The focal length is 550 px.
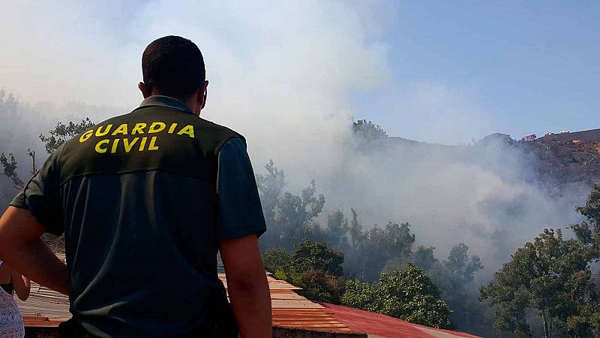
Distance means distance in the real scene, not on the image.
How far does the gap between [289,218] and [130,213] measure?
35015 mm

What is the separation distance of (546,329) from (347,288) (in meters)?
8.66

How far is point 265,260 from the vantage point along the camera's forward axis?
20078 millimetres

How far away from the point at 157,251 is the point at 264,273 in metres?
0.21

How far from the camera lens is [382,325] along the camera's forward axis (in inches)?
506

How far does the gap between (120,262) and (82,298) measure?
14cm

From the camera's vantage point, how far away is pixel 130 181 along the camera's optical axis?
110cm

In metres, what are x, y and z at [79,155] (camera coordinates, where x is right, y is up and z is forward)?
(-0.47, 0.03, 1.17)

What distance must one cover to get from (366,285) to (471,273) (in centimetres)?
1687

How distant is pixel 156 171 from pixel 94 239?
20cm

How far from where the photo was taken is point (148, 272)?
108 cm

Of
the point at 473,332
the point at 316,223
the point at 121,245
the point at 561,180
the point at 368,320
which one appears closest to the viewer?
the point at 121,245

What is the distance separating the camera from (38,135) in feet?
102

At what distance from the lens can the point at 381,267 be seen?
112ft

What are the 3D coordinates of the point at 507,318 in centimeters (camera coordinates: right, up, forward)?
(839, -603, 2233)

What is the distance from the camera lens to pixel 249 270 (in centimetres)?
108

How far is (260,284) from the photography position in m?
1.10

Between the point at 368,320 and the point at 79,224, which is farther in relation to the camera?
the point at 368,320

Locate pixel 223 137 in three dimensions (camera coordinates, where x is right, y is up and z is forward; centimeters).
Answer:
(-15, 6, 111)

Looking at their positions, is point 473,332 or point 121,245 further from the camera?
point 473,332

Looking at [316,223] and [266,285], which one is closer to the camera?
[266,285]

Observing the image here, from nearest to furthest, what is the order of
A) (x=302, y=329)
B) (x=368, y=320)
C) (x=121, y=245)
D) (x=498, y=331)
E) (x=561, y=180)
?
(x=121, y=245) → (x=302, y=329) → (x=368, y=320) → (x=498, y=331) → (x=561, y=180)

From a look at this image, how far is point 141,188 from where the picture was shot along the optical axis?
109cm
